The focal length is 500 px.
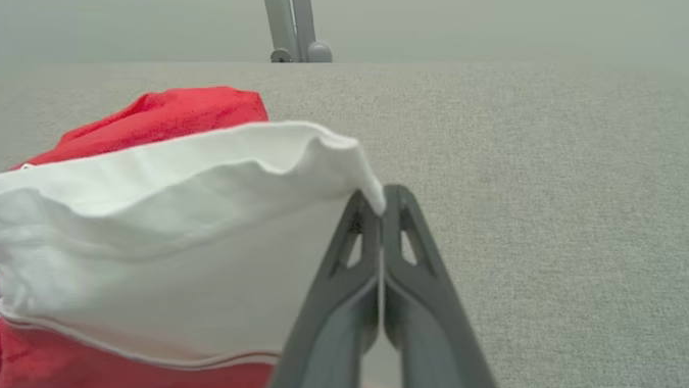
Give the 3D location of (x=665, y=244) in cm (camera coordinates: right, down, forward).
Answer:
(19.1, 3.0, 29.3)

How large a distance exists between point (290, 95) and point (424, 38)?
332 mm

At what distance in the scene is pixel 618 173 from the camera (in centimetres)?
33.8

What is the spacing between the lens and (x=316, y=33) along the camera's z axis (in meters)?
0.70

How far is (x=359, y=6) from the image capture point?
0.67m

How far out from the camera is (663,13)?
627mm

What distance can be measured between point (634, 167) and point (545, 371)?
17.5cm

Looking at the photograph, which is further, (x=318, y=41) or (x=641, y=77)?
(x=318, y=41)

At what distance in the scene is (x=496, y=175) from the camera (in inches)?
13.38

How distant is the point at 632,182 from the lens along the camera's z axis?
331 mm

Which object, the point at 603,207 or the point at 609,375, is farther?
the point at 603,207

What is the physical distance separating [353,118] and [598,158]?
18.2 cm

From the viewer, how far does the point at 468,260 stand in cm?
29.0

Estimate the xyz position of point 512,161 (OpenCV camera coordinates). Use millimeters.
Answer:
(118, -23, 349)

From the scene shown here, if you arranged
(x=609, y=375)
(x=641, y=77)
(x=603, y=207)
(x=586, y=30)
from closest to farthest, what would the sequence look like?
1. (x=609, y=375)
2. (x=603, y=207)
3. (x=641, y=77)
4. (x=586, y=30)

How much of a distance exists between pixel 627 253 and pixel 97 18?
2.425 feet

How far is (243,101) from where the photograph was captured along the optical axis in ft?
1.06
